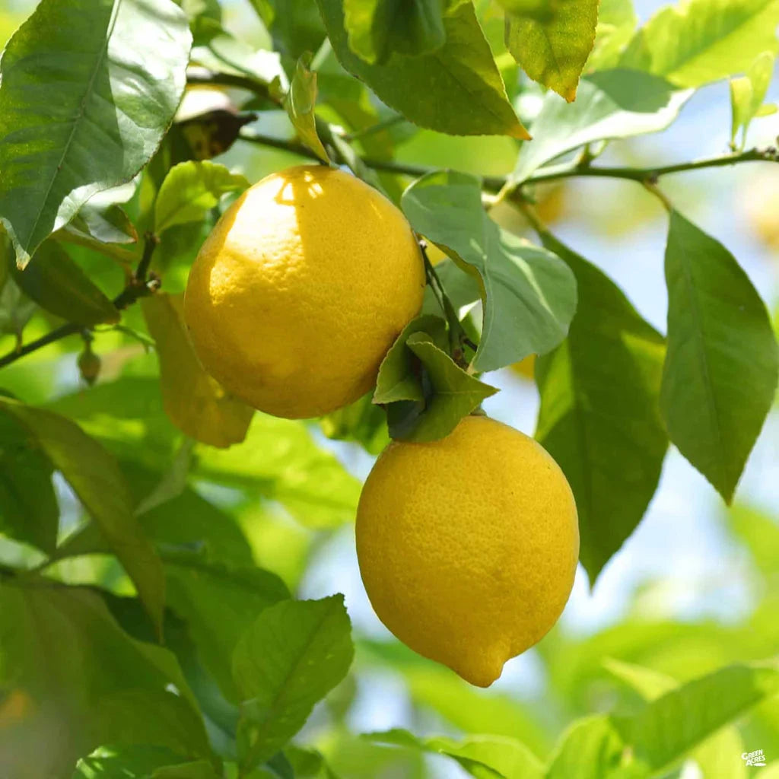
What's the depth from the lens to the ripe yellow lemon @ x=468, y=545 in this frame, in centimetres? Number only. 48.5
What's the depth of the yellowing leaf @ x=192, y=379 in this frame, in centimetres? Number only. 57.5
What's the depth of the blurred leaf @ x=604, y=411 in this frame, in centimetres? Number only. 60.8
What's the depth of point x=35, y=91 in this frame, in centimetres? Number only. 46.7
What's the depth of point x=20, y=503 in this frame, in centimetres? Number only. 59.9
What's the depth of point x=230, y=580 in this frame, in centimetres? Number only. 61.9
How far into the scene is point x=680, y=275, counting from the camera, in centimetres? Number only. 59.0
